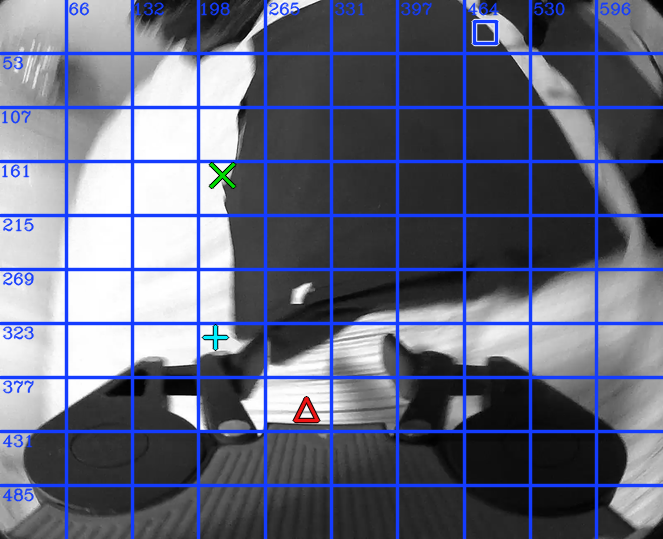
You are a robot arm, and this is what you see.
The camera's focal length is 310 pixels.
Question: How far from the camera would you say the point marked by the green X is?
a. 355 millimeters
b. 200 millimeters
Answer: a

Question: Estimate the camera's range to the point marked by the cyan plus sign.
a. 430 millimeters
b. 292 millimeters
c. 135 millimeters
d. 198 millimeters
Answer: b

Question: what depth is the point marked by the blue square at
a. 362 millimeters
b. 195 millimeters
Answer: b

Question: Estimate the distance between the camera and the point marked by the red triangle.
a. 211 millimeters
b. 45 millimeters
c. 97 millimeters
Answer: a

